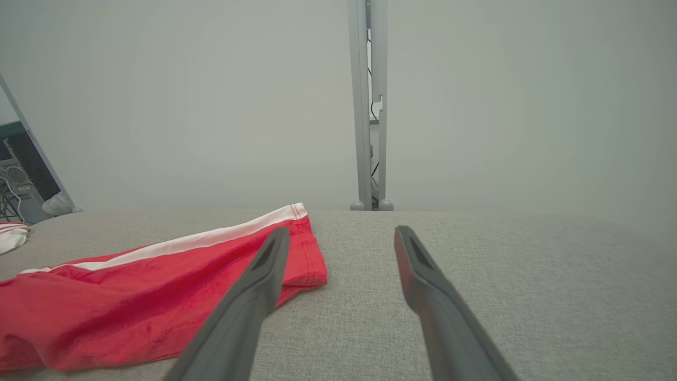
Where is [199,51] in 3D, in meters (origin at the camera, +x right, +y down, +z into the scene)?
(-0.311, -0.358, 0.571)

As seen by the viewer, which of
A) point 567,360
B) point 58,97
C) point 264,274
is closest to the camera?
point 264,274

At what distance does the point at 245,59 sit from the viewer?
1.863 feet

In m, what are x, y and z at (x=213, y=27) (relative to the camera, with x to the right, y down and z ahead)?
(-0.266, -0.393, 0.545)

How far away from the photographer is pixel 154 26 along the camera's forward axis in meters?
0.555

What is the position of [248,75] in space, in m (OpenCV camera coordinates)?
(-0.204, -0.308, 0.585)

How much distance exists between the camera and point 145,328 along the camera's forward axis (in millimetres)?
204

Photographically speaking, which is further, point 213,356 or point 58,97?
point 58,97

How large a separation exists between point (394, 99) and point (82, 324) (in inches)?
23.61

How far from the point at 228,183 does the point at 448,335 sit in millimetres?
754

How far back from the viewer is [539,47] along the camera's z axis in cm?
47.9

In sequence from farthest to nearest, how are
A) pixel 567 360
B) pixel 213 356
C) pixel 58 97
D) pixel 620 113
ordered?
pixel 58 97, pixel 620 113, pixel 567 360, pixel 213 356

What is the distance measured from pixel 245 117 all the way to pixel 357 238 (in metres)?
0.473

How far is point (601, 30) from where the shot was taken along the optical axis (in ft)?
1.464

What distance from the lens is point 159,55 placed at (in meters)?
0.585

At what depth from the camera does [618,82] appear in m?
0.479

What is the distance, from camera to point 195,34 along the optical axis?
556 mm

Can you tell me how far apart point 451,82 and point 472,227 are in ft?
1.166

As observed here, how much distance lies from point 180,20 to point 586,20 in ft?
2.631

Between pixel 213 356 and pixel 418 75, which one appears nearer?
pixel 213 356

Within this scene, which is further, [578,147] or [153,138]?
[153,138]

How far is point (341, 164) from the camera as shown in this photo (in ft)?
2.164

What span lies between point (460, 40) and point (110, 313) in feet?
2.159
